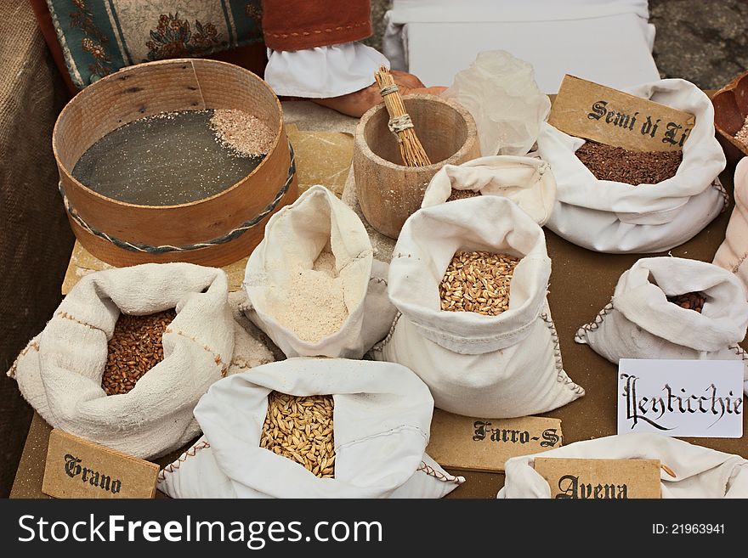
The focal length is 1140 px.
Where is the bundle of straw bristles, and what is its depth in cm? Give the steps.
Location: (400, 121)
Edge pixels: (379, 68), (419, 166)
Size in the image = √((419 - 379)² + (166 - 68)²) = 106 px
Real size ≈ 11.1 cm
Depth = focal length × real size / size in the image = 1140 × 11.1 / 106 = 119.4 cm
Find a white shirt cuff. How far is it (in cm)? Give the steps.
Location: (323, 70)
Edge pixels: (265, 76), (388, 64)
Size in the image = √((388 - 265)² + (76 - 64)²) = 124 px
Real size ≈ 15.0 cm
Depth = focal length × real size / size in the image = 1140 × 15.0 / 124 = 137.9 cm
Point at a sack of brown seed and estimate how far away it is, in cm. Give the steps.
Location: (311, 436)
Edge pixels: (161, 472), (428, 426)
Size in the image = √((428 - 161)² + (472 - 426)²) = 271 px
Real size ≈ 25.4 cm
Depth = focal length × real size / size in the image = 1140 × 25.4 / 271 = 106.8 cm
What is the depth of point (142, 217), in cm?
117.7
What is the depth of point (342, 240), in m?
1.145
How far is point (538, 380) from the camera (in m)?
1.124
